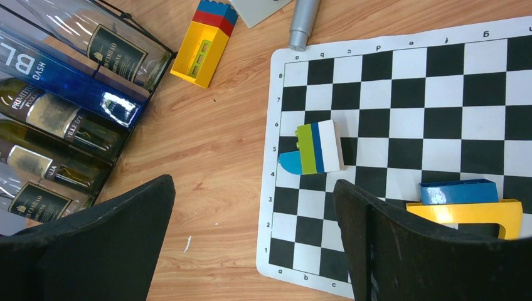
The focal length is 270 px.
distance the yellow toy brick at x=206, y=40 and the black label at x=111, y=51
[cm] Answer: 15.4 centimeters
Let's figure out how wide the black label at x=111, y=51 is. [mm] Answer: 57 millimeters
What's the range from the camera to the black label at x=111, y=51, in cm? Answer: 42.9 centimeters
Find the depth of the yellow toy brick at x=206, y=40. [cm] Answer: 47.8 centimeters
